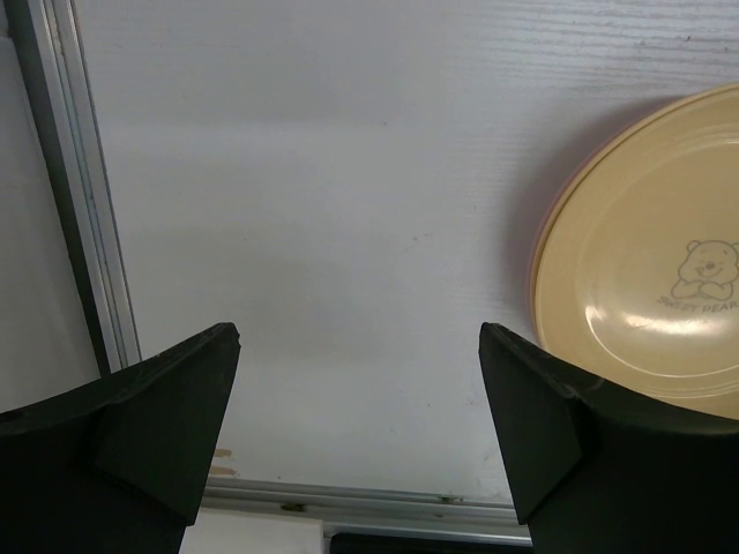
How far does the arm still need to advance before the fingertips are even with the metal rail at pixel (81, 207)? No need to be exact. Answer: about 17 centimetres
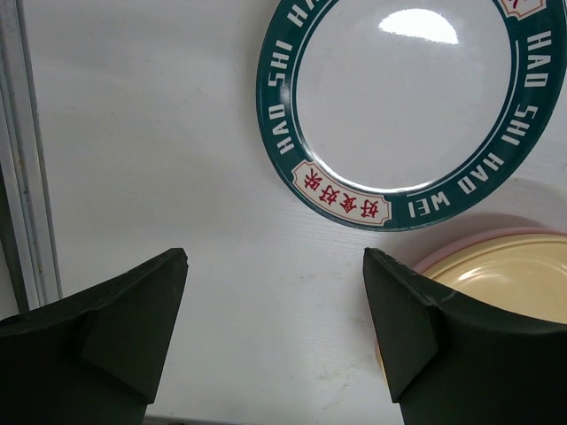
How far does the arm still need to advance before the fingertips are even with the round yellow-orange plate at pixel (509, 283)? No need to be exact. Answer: about 5 centimetres
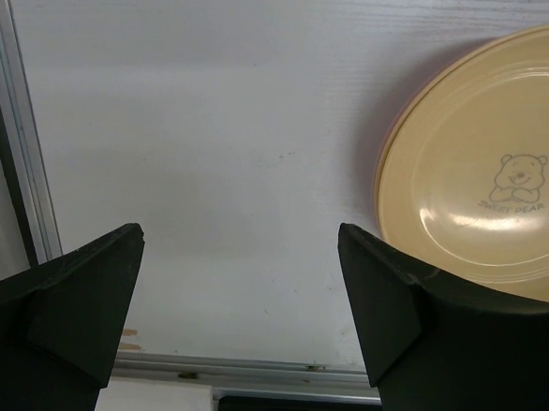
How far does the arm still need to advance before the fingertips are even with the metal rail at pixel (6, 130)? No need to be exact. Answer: about 18 centimetres
